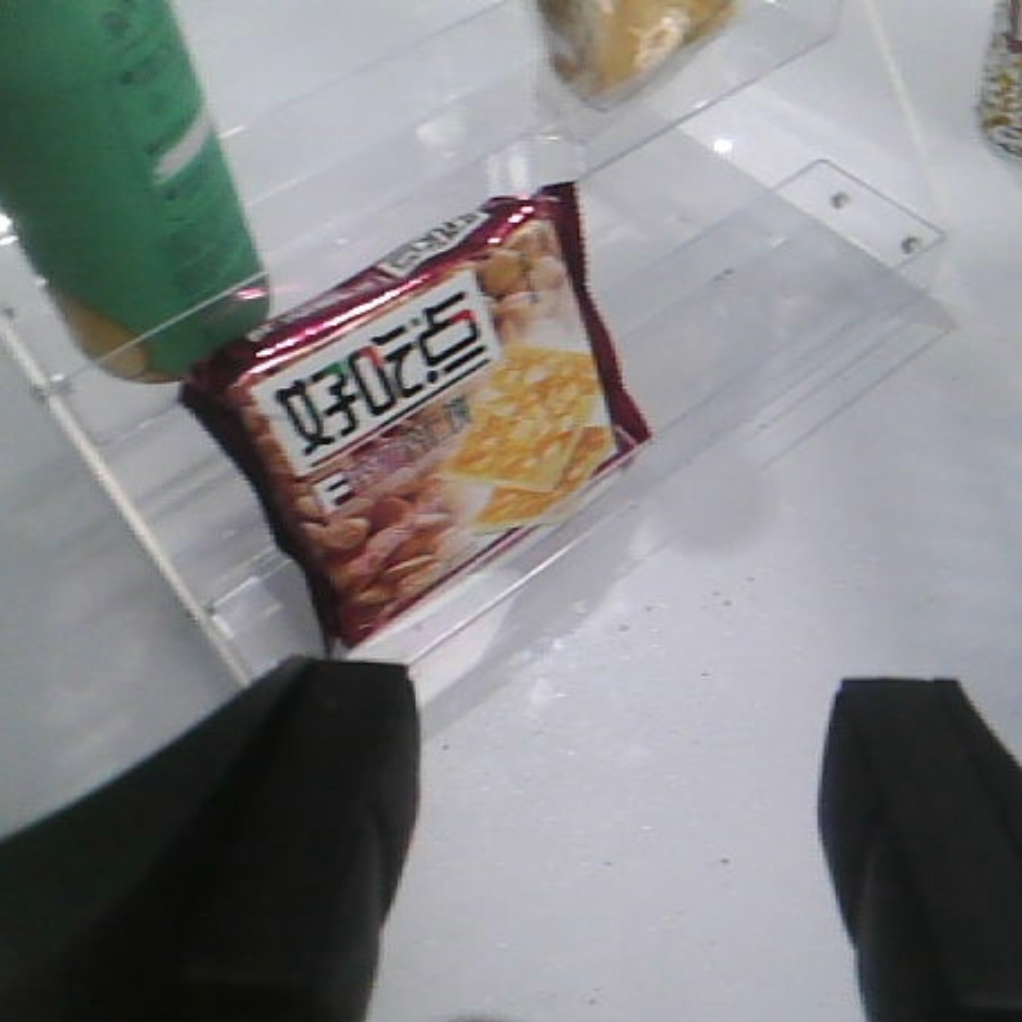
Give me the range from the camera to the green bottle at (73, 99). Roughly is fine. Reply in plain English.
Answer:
The green bottle at (73, 99) has a depth from the camera of 284 mm.
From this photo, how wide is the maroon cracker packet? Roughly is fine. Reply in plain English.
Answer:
To fit around the maroon cracker packet, the fingers should spread 136 mm.
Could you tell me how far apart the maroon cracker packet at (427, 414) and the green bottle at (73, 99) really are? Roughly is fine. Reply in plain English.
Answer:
Measured in 3D, the distance from the maroon cracker packet at (427, 414) to the green bottle at (73, 99) is 135 mm.
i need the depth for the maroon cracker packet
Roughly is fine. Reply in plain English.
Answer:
The distance from the camera to the maroon cracker packet is 368 mm.
